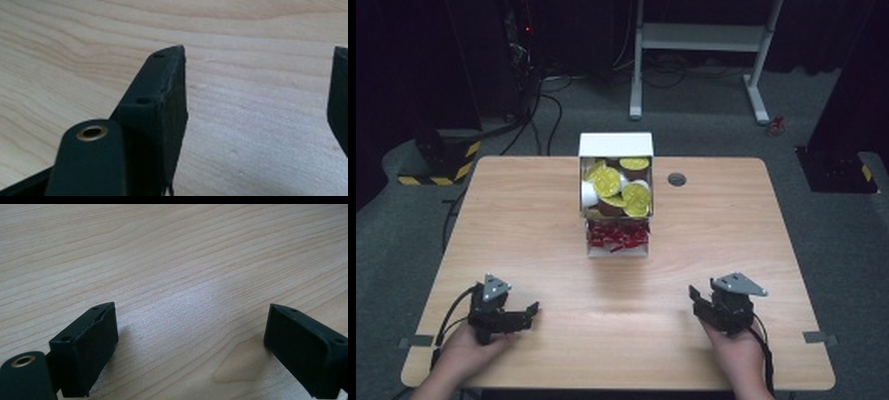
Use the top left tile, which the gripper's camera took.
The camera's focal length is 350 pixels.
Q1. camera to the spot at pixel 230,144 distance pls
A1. 0.15 m

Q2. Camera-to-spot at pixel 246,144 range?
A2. 0.15 m

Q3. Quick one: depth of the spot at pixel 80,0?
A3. 0.21 m

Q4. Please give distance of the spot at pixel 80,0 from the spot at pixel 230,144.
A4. 0.12 m

